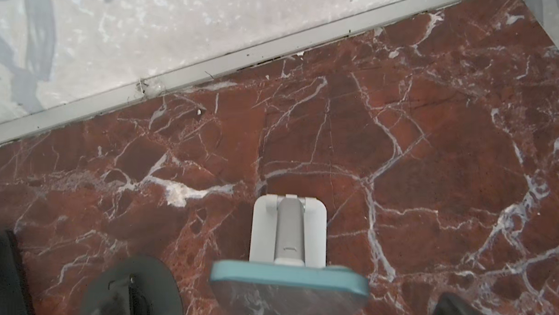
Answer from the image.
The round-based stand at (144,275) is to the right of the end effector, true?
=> no
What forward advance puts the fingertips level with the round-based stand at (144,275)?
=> approx. 12.9 cm
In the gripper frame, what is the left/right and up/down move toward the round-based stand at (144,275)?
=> left by 11.2 cm, down by 14.1 cm
